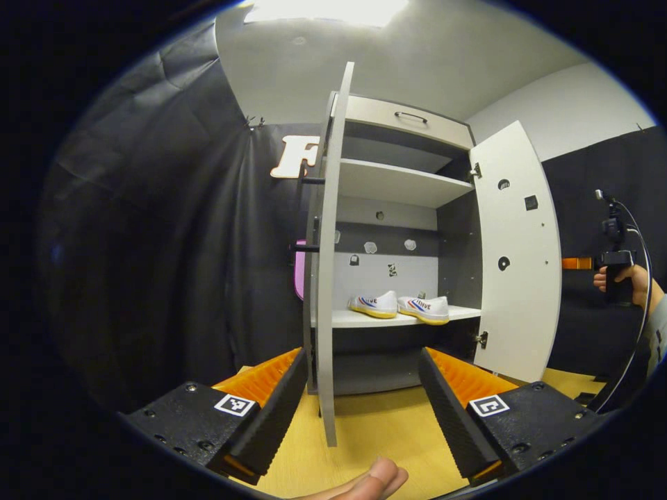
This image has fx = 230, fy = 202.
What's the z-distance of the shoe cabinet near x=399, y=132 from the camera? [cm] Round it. 59
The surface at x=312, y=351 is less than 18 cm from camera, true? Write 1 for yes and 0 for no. 0
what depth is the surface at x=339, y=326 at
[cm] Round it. 46
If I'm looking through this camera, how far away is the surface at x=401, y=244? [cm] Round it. 83
